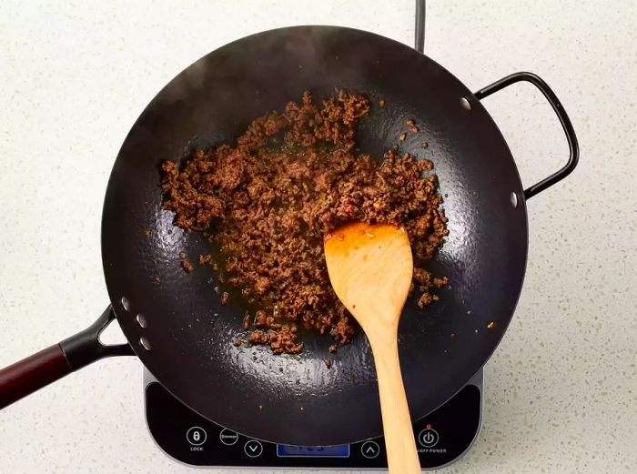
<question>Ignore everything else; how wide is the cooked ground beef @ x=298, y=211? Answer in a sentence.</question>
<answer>The true width of the cooked ground beef @ x=298, y=211 is 23.3cm.</answer>
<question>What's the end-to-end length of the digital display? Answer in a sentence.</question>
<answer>The actual length of the digital display is close to 6.1cm.</answer>
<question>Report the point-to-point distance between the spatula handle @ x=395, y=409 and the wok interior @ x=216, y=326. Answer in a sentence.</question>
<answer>A straight line from the spatula handle @ x=395, y=409 to the wok interior @ x=216, y=326 would be 19.4cm long.</answer>
